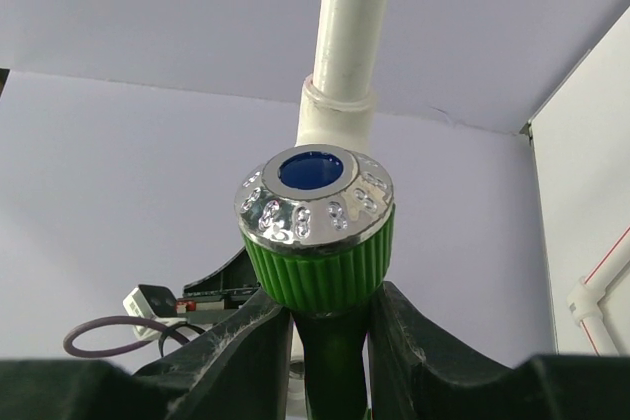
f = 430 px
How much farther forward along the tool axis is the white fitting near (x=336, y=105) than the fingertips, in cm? Estimated 7.7 cm.
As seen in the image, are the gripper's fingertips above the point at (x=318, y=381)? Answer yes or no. Yes.
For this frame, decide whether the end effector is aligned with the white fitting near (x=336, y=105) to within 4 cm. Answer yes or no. yes
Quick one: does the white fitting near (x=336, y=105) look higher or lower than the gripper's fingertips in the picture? The white fitting near (x=336, y=105) is higher in the picture.
